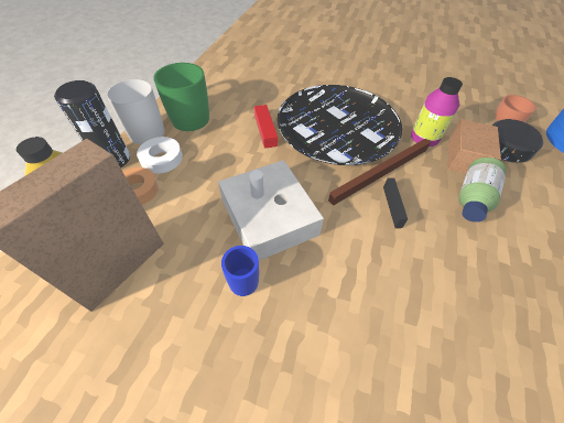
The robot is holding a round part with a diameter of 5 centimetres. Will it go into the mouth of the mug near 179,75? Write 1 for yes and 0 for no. 1
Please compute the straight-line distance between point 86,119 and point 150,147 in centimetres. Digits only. 11
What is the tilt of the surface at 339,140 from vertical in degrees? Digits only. 90
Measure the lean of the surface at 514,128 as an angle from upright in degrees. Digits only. 90
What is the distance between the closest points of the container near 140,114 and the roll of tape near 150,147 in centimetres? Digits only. 1
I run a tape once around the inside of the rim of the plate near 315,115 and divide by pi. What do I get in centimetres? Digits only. 23
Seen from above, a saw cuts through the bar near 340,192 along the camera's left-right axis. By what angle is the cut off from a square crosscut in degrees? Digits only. 53
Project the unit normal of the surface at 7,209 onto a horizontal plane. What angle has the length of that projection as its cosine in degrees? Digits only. 90
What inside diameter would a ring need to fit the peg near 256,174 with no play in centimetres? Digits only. 2
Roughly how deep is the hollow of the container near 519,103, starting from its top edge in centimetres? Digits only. 3
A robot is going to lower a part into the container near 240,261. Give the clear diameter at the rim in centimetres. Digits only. 4
